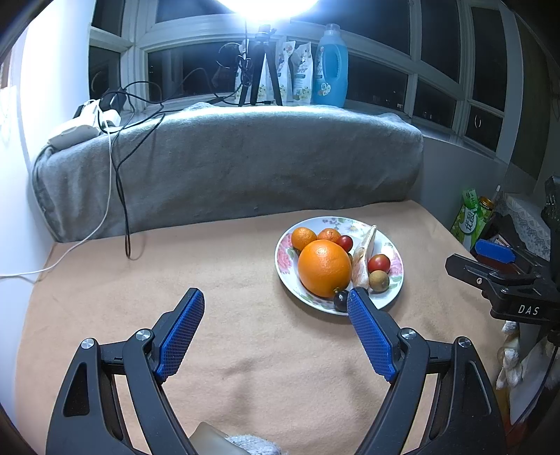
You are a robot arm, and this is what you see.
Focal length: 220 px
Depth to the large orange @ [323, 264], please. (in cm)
22.8
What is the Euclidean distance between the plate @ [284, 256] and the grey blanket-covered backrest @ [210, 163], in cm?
18.1
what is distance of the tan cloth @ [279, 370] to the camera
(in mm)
185
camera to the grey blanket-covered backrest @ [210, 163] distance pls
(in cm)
31.2
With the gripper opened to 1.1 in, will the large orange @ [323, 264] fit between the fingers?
no
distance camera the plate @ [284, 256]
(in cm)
28.8
